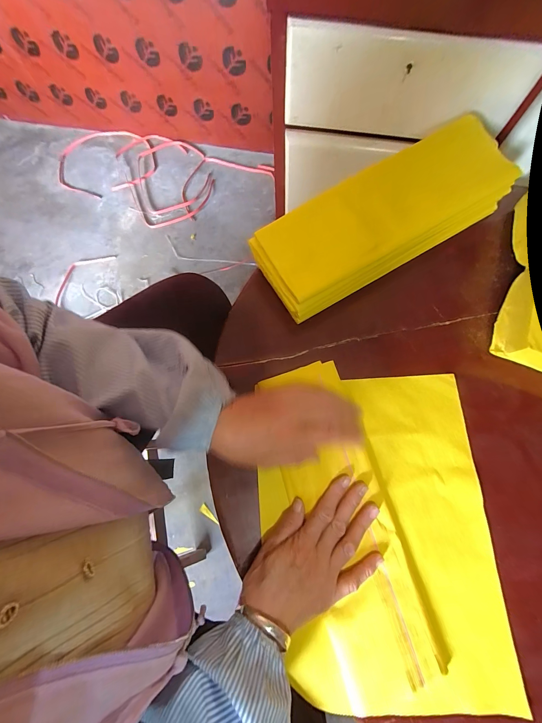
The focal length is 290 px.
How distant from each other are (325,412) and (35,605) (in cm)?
24.5

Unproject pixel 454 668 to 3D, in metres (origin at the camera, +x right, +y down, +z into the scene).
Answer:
(0.196, 0.328, 0.305)

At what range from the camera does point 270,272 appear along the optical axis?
14.20 inches

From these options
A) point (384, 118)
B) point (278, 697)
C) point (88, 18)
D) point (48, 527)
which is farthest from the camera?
point (88, 18)

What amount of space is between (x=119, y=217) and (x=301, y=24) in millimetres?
927

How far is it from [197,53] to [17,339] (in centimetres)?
108.5

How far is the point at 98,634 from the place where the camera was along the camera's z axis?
0.629 feet

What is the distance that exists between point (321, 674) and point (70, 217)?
140.2 centimetres

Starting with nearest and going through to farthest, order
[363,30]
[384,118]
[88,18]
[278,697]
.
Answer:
[278,697]
[363,30]
[384,118]
[88,18]

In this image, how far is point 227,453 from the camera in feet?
0.962

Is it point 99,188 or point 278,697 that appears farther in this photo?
point 99,188

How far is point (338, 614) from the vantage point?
31.6 cm

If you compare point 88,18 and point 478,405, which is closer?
point 478,405

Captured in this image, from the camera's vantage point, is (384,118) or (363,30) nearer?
(363,30)

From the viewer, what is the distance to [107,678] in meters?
0.178

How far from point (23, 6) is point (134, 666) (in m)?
1.437

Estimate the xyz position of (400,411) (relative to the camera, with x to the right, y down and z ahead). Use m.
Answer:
(0.167, 0.065, 0.369)

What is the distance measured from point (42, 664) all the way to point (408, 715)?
13.97 inches

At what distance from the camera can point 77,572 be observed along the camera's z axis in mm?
190

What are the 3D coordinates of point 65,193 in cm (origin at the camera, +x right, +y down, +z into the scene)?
(-78.5, -64.1, 108.9)

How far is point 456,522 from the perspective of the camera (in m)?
0.338

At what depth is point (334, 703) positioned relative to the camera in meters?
0.305

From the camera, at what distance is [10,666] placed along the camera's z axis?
0.497 ft
